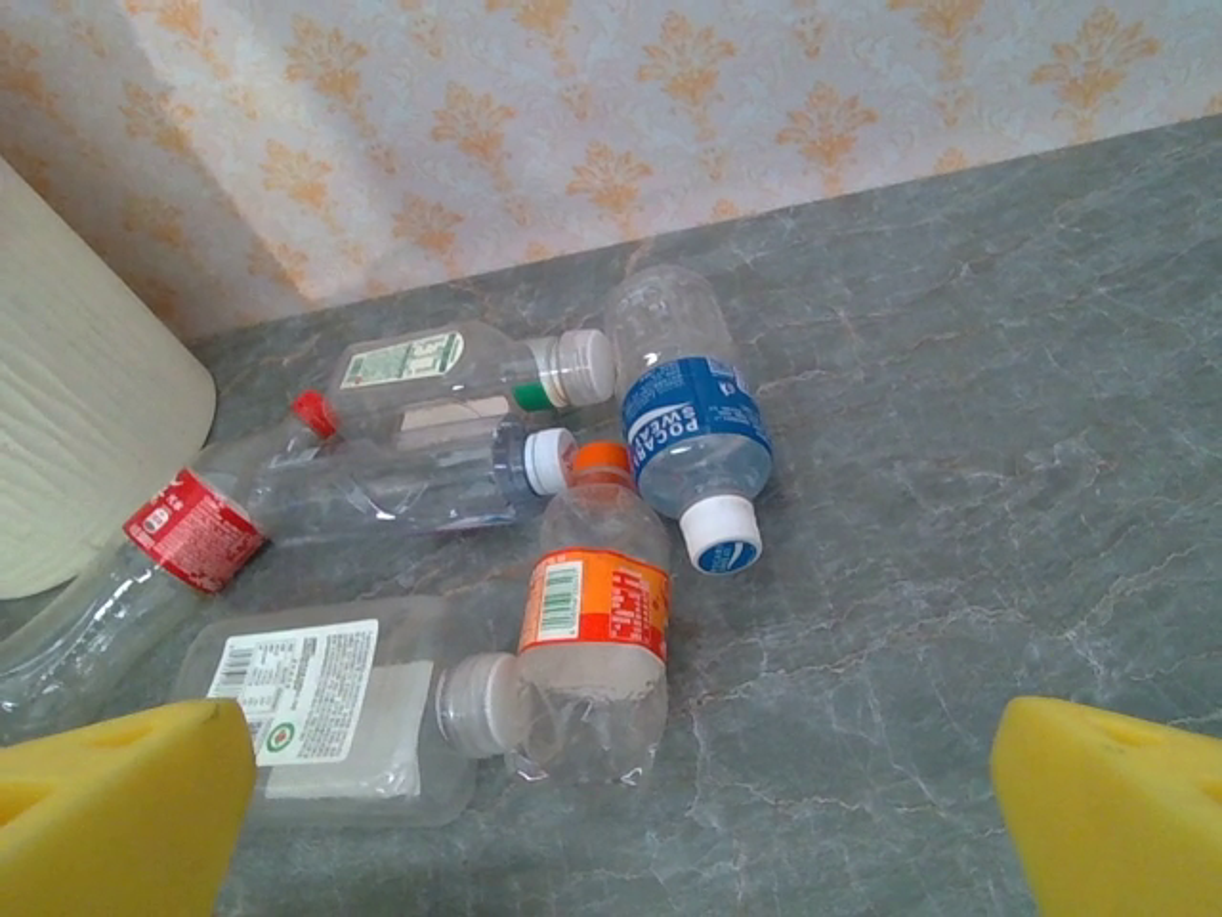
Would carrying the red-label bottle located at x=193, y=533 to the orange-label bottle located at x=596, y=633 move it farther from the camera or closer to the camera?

closer

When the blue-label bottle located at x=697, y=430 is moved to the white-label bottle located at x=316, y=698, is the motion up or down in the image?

down

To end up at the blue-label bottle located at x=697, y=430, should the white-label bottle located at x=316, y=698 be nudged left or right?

right

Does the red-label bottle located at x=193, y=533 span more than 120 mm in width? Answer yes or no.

no

